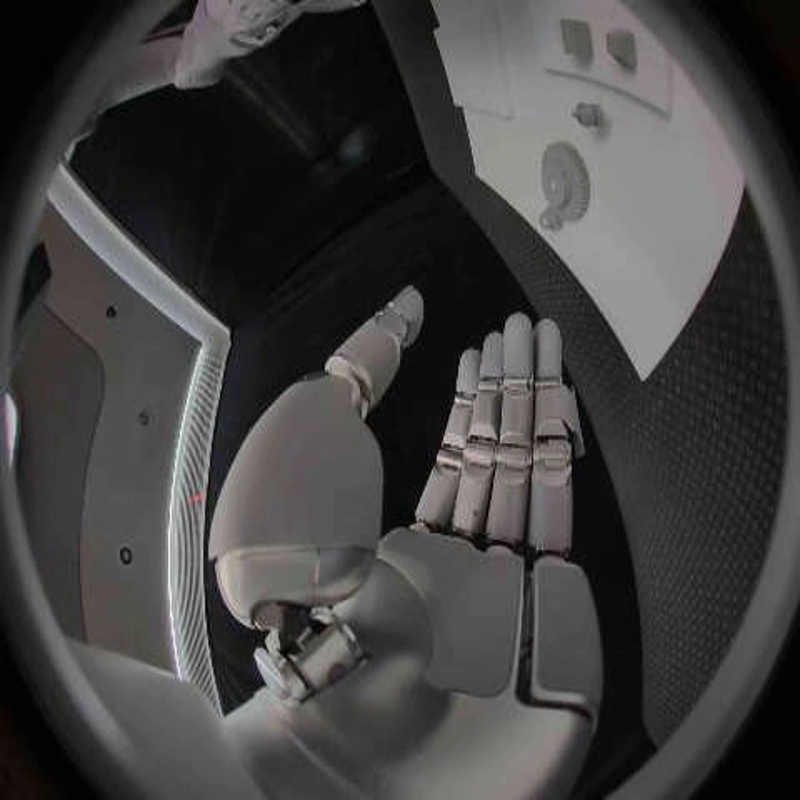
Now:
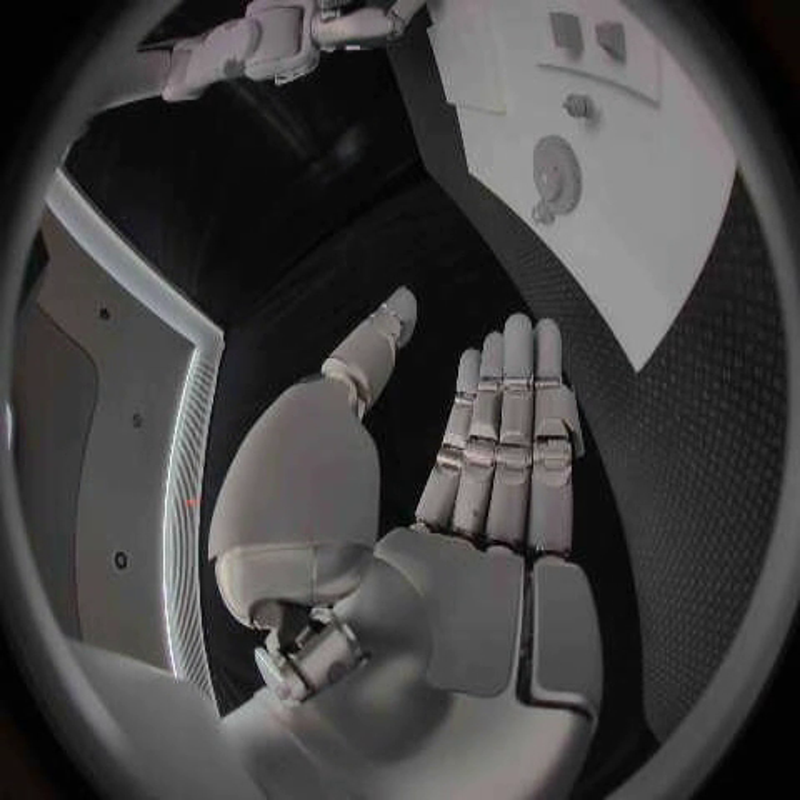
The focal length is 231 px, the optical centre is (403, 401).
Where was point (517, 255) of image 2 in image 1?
[524, 259]
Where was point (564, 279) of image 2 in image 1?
[570, 284]
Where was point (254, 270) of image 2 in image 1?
[260, 269]
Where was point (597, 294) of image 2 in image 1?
[603, 300]
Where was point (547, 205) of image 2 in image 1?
[555, 212]
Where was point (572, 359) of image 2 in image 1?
[578, 363]
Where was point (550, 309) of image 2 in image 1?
[557, 314]
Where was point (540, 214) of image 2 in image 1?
[548, 219]
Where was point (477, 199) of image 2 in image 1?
[484, 201]
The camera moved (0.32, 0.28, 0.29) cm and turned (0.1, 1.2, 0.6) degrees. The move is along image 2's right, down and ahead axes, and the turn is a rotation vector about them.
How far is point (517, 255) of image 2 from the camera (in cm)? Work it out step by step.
Match in image 1: (524, 259)
Lens distortion: too large to triangulate
Estimated depth: about 28.9 cm
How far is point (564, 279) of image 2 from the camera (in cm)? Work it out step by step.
Match in image 1: (570, 284)
Lens distortion: too large to triangulate
Estimated depth: about 20.0 cm
